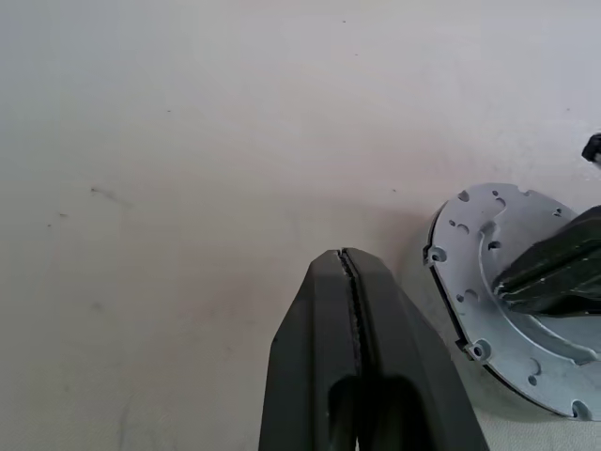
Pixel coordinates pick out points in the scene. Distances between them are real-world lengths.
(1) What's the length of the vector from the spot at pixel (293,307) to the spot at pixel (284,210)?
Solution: approx. 94 mm
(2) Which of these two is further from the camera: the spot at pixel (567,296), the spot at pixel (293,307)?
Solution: the spot at pixel (567,296)
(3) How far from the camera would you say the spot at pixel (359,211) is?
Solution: approx. 166 mm
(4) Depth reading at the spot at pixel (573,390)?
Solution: approx. 111 mm
